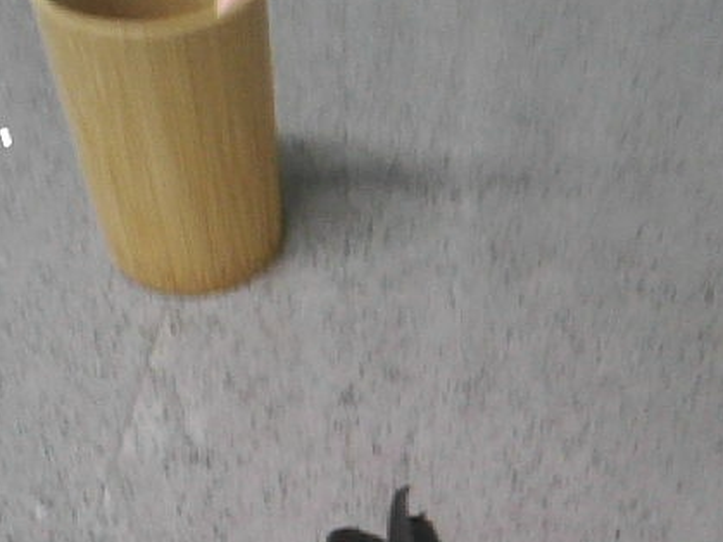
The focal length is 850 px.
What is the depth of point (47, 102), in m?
0.460
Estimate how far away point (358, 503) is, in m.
0.313
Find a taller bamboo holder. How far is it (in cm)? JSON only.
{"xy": [163, 80], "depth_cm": 28.7}
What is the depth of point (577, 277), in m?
0.384
